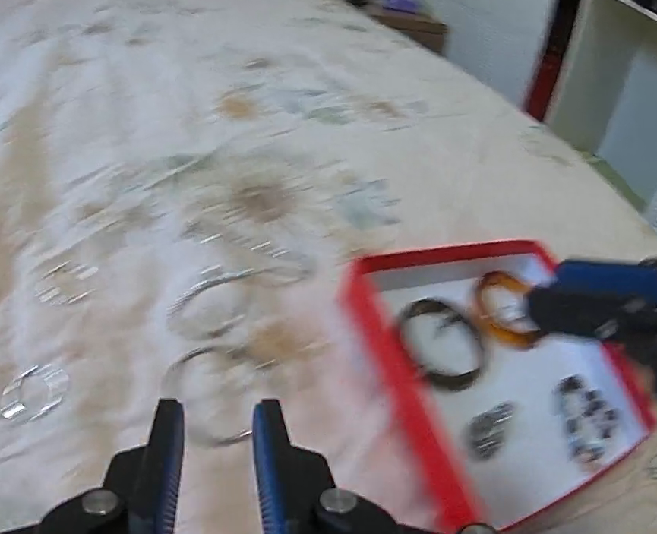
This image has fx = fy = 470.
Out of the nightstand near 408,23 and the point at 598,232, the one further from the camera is the nightstand near 408,23.
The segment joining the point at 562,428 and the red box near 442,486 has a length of 13.5 centimetres.
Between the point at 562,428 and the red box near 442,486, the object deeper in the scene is the point at 562,428.
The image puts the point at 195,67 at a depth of 63.4 centimetres.
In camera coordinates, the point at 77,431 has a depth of 23.5 centimetres.
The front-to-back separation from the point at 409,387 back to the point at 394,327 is 7.2 centimetres.
